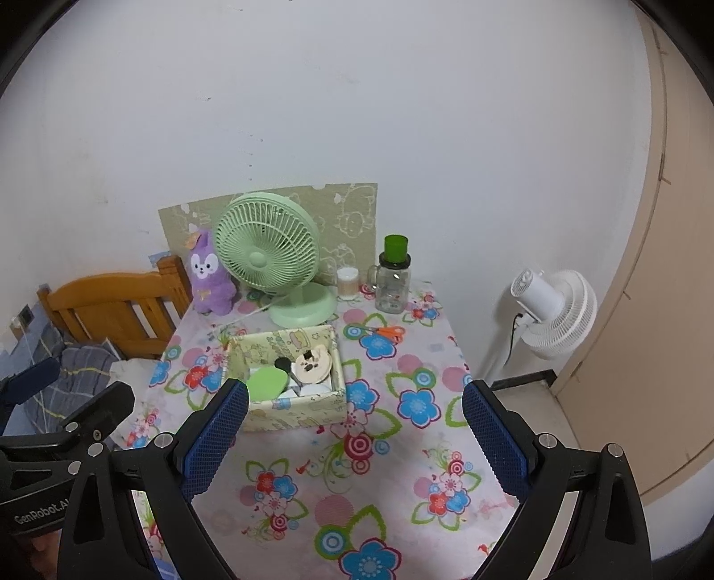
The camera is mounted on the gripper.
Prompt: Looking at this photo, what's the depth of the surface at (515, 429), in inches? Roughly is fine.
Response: 3 in, roughly.

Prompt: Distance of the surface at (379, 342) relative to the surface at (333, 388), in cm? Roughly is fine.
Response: Best guess: 17 cm.

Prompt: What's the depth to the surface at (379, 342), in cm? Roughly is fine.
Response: Roughly 60 cm.

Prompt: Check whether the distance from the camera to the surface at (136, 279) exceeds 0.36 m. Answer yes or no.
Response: yes

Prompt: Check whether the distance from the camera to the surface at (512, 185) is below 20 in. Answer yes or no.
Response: no

